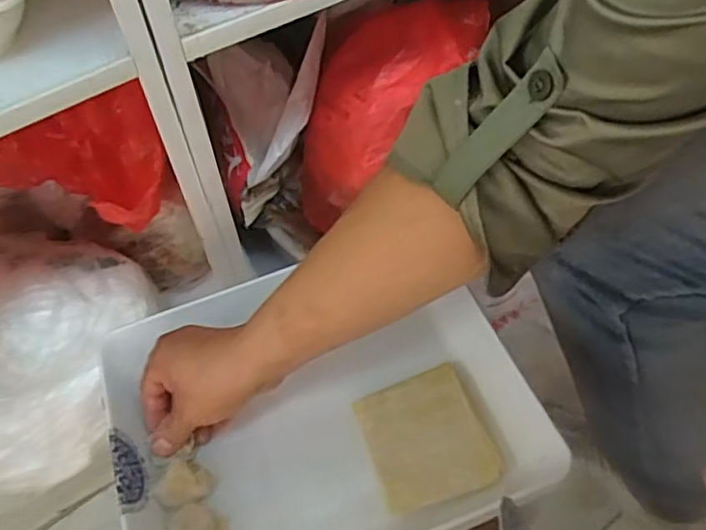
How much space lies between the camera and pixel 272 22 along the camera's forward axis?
479 mm

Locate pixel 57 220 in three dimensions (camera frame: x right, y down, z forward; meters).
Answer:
(-0.372, -0.059, 0.791)

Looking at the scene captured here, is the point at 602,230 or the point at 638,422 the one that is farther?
the point at 638,422

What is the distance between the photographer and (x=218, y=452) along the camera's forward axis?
540mm

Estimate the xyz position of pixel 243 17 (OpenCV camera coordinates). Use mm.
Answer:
(-84, -189, 469)

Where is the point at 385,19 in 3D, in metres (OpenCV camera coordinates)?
(0.034, -0.268, 0.680)

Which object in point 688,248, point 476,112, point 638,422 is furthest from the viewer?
point 638,422

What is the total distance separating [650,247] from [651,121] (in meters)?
0.171

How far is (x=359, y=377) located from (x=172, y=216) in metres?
0.322

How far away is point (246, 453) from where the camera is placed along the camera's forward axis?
0.546 meters

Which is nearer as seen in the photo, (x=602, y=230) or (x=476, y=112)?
(x=476, y=112)

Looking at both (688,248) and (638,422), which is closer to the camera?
(688,248)

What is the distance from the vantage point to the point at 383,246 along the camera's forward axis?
1.311ft

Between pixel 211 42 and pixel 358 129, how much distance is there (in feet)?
0.729

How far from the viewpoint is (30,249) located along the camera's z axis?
2.508 ft

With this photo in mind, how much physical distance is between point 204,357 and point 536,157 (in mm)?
268

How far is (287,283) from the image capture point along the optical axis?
0.450m

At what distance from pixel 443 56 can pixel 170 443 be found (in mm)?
456

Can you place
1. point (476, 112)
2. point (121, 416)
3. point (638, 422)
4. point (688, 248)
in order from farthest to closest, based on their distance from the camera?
point (638, 422)
point (121, 416)
point (688, 248)
point (476, 112)

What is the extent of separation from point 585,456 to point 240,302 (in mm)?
425

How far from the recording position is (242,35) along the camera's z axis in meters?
0.476

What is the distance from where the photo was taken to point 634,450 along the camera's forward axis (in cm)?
63.2

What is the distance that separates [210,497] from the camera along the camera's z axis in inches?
20.45
